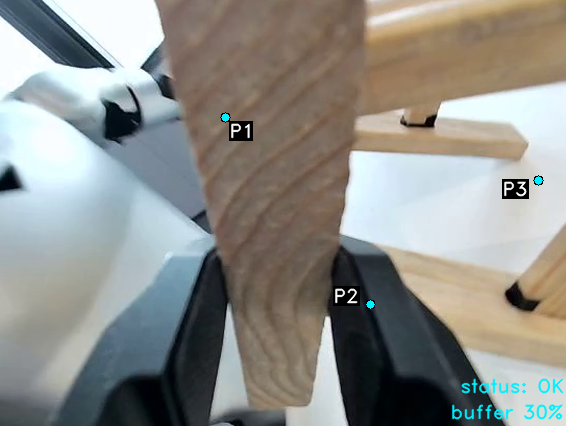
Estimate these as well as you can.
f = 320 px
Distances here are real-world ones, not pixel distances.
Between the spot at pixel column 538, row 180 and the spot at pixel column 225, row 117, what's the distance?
30.8 cm
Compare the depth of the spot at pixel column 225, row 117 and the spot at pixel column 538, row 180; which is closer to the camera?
the spot at pixel column 225, row 117
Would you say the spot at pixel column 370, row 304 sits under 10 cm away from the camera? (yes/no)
yes
